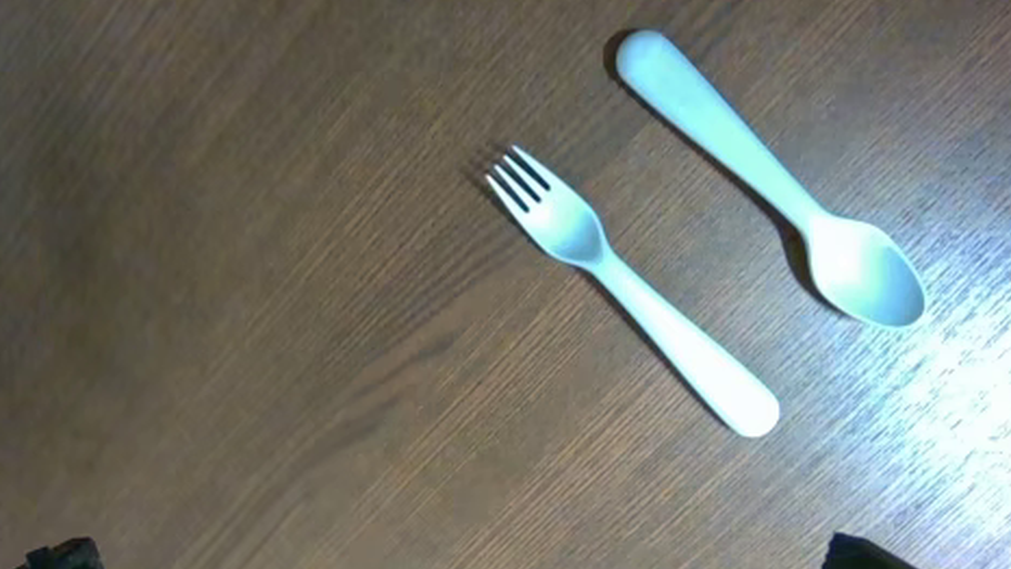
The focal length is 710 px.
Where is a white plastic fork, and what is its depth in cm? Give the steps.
Position in the image: (547, 207)
Endpoints: (498, 160), (768, 430)
Span in the image = sqrt((768 - 498)**2 + (430 - 160)**2) = 382 px
Real span ~ 16.1 cm
Distance from the camera = focal length * real span / span in the image = 710 * 16.1 / 382 = 29.9 cm
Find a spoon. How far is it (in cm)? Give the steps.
Position in the image: (866, 276)
Endpoints: (628, 38), (911, 322)
Span in the image = sqrt((911 - 628)**2 + (322 - 38)**2) = 401 px
Real span ~ 16.1 cm
Distance from the camera = focal length * real span / span in the image = 710 * 16.1 / 401 = 28.5 cm
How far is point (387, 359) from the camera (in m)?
0.312
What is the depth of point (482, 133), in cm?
29.4
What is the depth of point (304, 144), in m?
0.301
